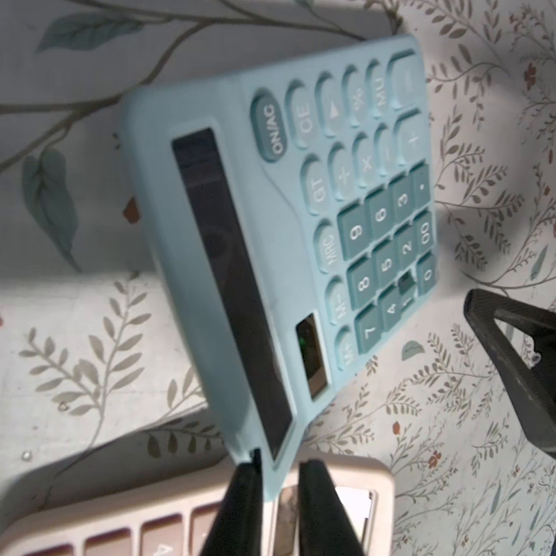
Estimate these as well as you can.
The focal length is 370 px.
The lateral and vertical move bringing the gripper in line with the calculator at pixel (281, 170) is 0.2 centimetres to the right and 6.5 centimetres up.
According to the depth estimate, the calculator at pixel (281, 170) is 10.4 centimetres from the camera.
